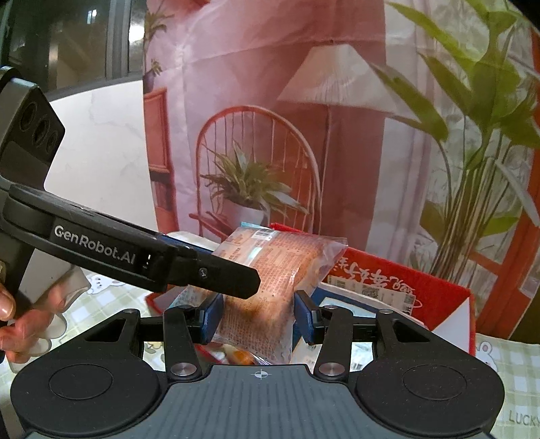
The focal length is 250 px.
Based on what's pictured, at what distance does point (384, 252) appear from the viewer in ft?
1.508

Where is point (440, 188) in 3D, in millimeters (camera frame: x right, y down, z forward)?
(311, -81, 343)

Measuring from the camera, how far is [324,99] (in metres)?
0.420

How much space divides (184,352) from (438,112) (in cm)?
45.4

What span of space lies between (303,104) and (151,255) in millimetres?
468

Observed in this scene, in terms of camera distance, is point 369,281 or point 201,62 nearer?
point 369,281

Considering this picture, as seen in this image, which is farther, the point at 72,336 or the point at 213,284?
the point at 72,336

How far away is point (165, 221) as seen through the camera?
3.277ft

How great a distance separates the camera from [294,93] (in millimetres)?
452

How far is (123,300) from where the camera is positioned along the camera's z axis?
40.0 centimetres

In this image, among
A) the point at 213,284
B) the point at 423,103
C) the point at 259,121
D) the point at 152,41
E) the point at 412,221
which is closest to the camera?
the point at 213,284

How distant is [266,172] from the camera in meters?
0.580

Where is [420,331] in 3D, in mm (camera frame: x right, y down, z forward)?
(55, 33, 69)

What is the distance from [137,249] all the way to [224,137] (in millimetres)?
596

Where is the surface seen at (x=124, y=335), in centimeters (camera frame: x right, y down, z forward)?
(-4.3, 3.2, 6.9)

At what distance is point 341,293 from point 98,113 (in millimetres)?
1154

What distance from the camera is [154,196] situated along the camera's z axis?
98.8 centimetres

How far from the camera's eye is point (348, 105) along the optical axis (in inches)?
15.57

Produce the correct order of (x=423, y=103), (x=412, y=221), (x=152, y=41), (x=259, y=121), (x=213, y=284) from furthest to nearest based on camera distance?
(x=152, y=41), (x=259, y=121), (x=412, y=221), (x=423, y=103), (x=213, y=284)

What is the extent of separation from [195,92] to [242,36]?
0.225 meters

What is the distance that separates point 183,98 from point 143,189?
1.781 feet

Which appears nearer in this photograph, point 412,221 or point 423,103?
point 423,103

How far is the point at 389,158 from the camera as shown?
1.272ft
